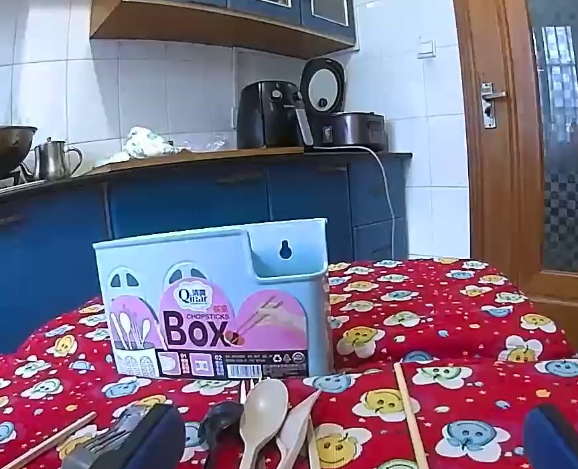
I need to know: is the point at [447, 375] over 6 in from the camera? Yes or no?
yes

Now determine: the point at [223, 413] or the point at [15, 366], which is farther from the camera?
the point at [15, 366]

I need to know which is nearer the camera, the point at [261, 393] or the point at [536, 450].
the point at [536, 450]

